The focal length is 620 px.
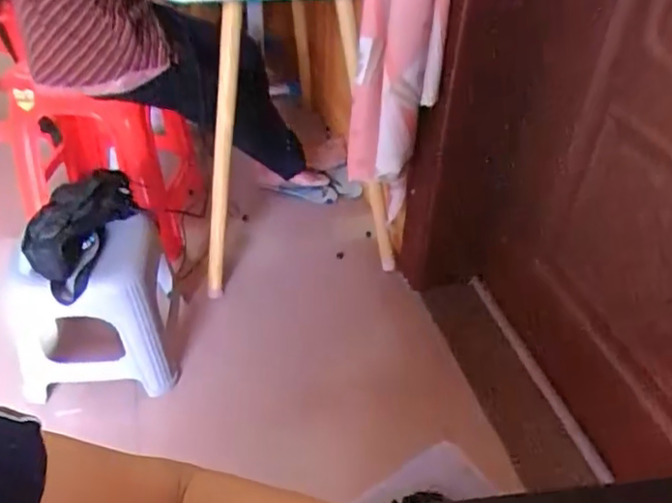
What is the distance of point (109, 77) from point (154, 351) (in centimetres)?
60.1

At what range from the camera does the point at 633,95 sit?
1.09 m

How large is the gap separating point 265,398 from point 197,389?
192 millimetres

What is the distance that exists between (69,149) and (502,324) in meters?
1.27

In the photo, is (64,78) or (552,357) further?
(552,357)

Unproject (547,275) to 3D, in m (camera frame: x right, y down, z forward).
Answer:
(0.507, 0.058, 1.473)

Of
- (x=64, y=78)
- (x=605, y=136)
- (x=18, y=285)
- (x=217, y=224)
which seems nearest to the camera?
(x=605, y=136)

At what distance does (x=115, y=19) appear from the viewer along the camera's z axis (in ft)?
4.00

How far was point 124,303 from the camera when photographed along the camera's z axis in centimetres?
117.7

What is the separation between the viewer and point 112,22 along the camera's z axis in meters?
1.22

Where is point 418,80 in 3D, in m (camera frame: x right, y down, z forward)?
(0.153, -0.319, 1.147)

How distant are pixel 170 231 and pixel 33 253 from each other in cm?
47.0

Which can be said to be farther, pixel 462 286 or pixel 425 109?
pixel 462 286

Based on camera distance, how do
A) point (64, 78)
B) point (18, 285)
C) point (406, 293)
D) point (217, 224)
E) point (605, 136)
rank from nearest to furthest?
point (605, 136) → point (64, 78) → point (217, 224) → point (406, 293) → point (18, 285)

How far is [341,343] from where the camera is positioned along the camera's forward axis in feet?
5.60

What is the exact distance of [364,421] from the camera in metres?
1.68

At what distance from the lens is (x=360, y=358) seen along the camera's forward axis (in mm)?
1694

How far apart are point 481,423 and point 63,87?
1240 mm

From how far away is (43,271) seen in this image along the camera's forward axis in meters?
1.07

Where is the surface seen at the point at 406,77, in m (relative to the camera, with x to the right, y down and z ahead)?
(0.131, -0.322, 1.138)

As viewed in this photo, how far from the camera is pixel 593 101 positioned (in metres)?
1.08

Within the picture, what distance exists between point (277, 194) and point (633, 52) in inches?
44.64

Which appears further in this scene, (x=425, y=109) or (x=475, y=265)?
(x=475, y=265)
